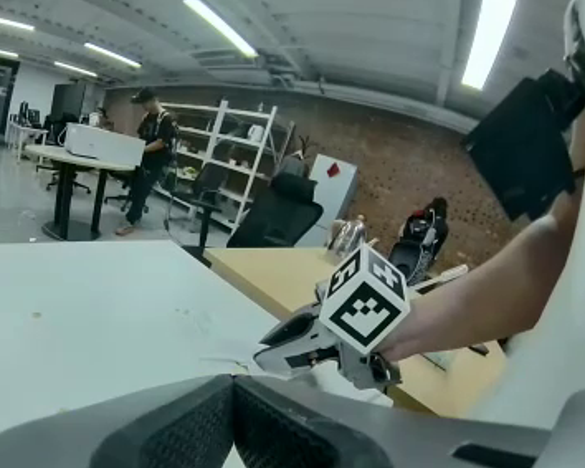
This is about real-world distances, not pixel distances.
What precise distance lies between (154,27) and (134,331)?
4.645 metres

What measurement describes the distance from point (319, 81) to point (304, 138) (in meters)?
0.866

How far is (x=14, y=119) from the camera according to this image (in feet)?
10.495

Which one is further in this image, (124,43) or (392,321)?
(124,43)

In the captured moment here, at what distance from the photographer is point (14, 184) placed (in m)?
2.105

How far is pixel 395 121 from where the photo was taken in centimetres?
341.9

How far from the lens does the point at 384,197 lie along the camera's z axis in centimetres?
345.1

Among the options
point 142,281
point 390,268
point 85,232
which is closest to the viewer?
point 390,268

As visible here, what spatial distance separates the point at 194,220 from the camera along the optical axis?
3.631 metres

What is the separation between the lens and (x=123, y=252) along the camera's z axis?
0.432 meters

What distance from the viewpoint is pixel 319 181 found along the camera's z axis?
3.207 metres

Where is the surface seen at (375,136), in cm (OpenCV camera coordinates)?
(120.2, -136.2, 351.4)

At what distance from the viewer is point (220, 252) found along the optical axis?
2.277 ft

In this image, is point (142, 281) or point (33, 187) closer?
point (142, 281)

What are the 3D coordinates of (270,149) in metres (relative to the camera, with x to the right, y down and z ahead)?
(-0.305, -1.282, 3.744)

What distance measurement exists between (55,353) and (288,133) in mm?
4157

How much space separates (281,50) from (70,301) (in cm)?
374.3

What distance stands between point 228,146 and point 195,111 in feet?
3.613

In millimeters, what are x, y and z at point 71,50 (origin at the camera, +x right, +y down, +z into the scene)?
(-4377, -4205, 3403)

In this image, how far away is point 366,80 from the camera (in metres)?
3.482

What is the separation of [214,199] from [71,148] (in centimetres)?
190.5

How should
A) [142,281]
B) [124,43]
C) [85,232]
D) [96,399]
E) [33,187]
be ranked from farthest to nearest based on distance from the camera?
1. [124,43]
2. [33,187]
3. [85,232]
4. [142,281]
5. [96,399]
